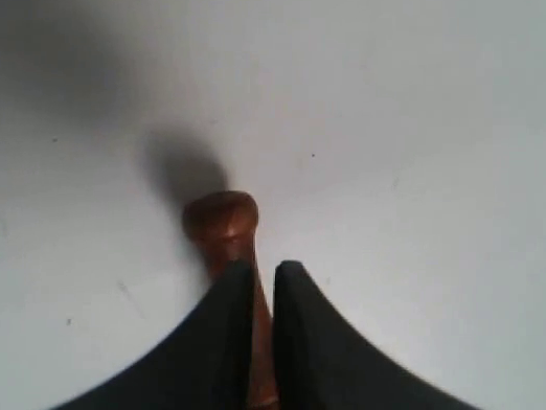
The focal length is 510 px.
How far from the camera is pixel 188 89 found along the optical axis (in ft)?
0.543

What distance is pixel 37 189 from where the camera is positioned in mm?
157

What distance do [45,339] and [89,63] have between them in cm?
8.8

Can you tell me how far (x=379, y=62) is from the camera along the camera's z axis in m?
0.184

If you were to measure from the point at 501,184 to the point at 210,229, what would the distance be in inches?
4.93

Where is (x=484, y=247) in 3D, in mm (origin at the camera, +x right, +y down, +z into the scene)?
(84, 17, 211)

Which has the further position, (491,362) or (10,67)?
(491,362)

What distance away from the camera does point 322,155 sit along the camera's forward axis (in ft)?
0.602

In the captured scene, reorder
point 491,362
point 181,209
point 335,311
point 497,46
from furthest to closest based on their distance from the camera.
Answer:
1. point 491,362
2. point 497,46
3. point 181,209
4. point 335,311

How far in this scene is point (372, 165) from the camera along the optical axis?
190 millimetres

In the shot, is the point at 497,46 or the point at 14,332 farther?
the point at 497,46

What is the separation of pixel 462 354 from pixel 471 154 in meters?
0.081

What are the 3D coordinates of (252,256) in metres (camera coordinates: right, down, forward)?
(-0.006, 0.016, 0.157)

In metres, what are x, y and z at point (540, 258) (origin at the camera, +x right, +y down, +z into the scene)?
(0.110, 0.022, 0.220)

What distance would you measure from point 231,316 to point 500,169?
0.156 m

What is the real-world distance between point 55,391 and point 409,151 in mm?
147

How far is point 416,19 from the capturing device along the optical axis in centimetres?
18.6

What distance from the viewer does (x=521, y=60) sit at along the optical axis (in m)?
0.202

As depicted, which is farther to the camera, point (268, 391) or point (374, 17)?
point (374, 17)

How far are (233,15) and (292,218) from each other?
7.2cm

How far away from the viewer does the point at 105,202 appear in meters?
0.164

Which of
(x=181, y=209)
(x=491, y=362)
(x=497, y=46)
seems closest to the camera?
(x=181, y=209)

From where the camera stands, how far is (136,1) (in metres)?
0.157
